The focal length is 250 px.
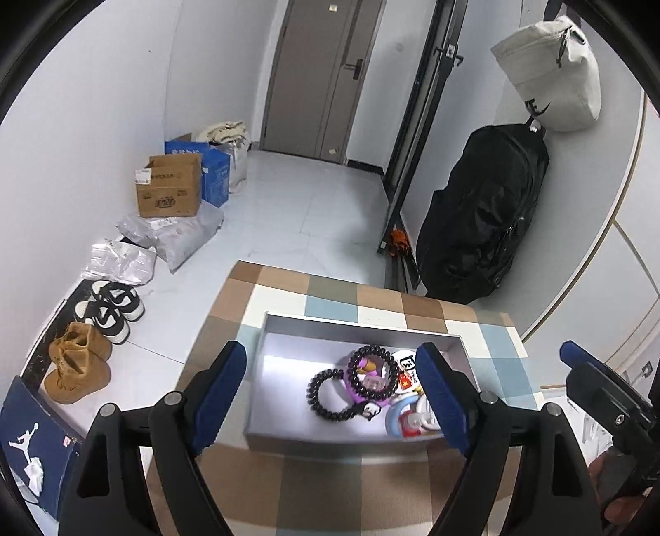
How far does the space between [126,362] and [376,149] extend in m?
2.427

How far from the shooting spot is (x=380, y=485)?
0.153 meters

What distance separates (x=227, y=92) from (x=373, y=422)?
192.2cm

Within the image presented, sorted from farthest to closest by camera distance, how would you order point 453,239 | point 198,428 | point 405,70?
point 405,70 > point 453,239 > point 198,428

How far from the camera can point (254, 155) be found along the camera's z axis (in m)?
2.058

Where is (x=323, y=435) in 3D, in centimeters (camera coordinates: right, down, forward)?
(-0.5, 12.5, 18.0)

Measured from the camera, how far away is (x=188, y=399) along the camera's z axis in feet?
0.222

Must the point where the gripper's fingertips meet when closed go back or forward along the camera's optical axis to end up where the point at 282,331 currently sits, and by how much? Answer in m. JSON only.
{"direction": "forward", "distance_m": 0.074}

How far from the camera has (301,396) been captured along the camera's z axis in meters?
0.205

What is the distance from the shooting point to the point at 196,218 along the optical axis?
91.1 centimetres

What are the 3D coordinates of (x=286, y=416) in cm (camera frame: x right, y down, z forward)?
(-3.5, 11.2, 18.8)

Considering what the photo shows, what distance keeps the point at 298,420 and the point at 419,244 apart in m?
0.593

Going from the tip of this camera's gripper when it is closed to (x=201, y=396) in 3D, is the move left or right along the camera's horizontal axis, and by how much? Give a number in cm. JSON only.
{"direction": "left", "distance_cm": 4.2}

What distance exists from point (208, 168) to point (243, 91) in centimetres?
114.2

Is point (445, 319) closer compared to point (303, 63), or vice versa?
point (445, 319)

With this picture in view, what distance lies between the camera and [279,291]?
29.8 centimetres

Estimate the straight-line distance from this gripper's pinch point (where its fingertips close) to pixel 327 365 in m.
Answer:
0.113

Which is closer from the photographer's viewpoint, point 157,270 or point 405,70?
point 157,270

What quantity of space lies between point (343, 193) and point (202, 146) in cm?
102.5

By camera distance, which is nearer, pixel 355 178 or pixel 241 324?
pixel 241 324

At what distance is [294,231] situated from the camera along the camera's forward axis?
1206 mm

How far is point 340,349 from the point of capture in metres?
0.222

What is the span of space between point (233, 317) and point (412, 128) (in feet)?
6.467

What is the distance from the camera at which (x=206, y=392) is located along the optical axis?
7.2 cm

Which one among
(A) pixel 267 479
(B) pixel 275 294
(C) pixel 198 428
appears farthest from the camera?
(B) pixel 275 294

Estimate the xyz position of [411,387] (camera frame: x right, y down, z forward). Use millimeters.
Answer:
(78, 101, 217)

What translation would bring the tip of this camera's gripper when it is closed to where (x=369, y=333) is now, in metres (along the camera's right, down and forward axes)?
(0.034, 0.009, 0.078)
